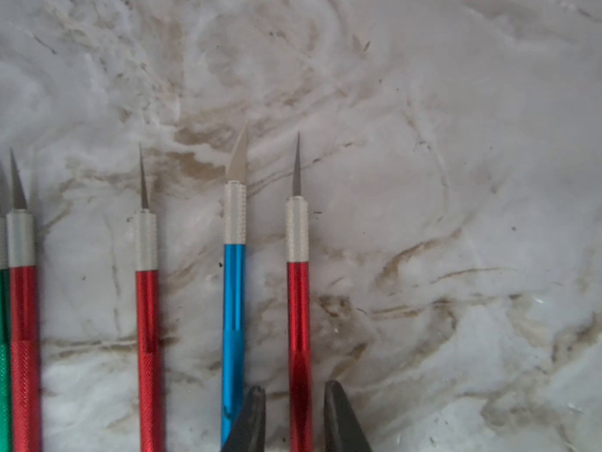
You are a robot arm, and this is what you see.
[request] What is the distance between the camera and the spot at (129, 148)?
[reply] roughly 11.4 centimetres
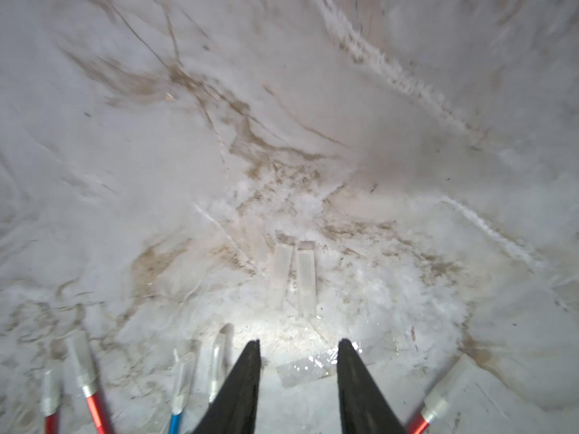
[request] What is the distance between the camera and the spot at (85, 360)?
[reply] roughly 21.1 centimetres
